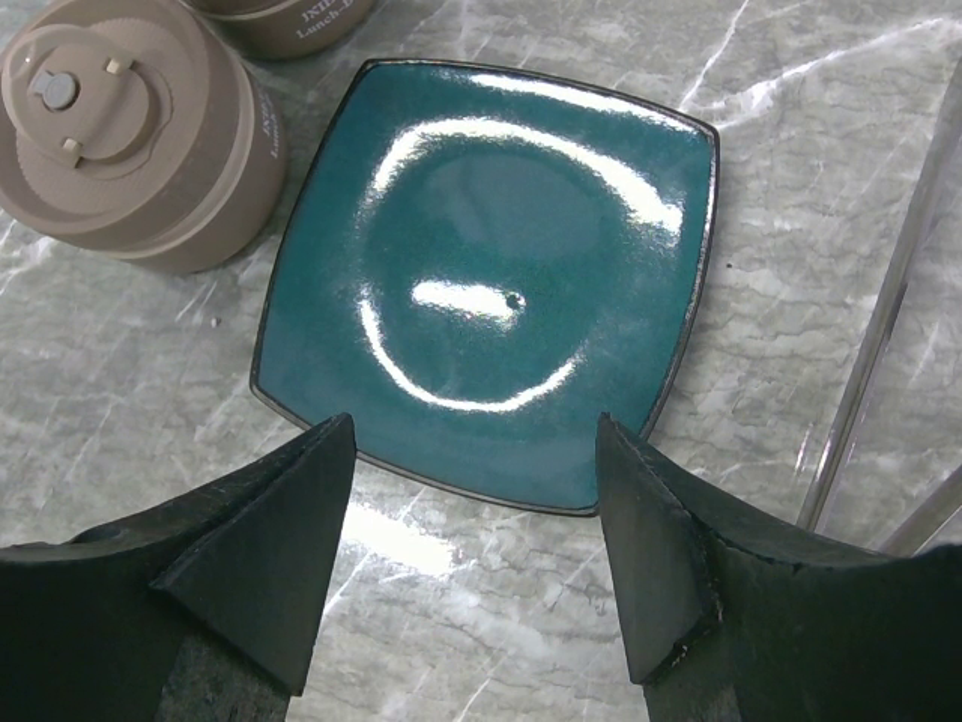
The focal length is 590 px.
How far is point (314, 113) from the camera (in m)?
0.31
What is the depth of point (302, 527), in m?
0.11
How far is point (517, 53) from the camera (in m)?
0.29
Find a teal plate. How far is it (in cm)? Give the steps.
Pixel: (486, 285)
Edges: (427, 481), (549, 76)
Apparent size = sqrt((549 - 427)^2 + (481 - 76)^2) = 423 px
True size: about 18.6 cm
Distance from the camera = focal length * true size / apparent size = 590 * 18.6 / 423 = 25.9 cm
